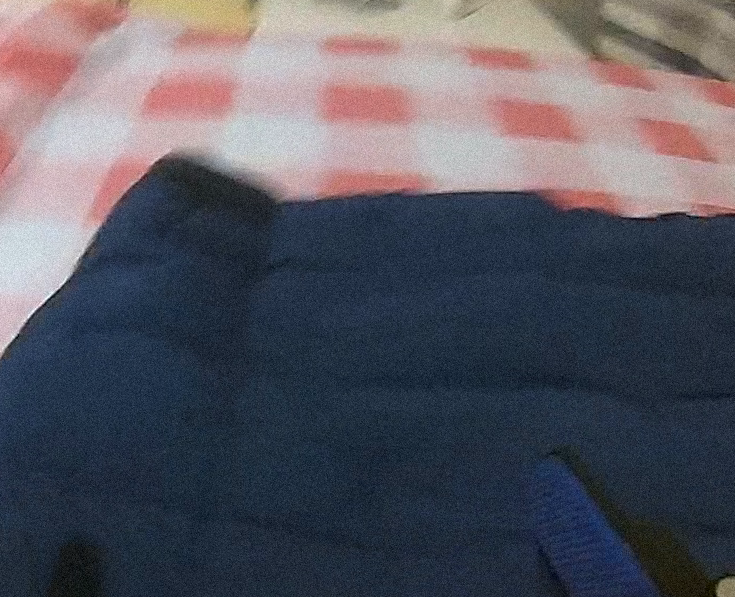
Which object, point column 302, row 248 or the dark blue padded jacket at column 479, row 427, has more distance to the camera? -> Point column 302, row 248
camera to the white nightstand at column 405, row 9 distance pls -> 40 in
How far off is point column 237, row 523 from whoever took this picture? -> 6 in
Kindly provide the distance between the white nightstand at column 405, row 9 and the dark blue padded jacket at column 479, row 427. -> 39 in
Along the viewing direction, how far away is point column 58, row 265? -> 11 in
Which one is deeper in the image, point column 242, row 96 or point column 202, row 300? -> Point column 242, row 96
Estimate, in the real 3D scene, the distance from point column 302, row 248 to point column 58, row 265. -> 5 in
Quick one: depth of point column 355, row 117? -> 15 in
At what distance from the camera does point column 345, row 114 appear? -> 15 in
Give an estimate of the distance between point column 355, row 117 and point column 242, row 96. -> 3 in
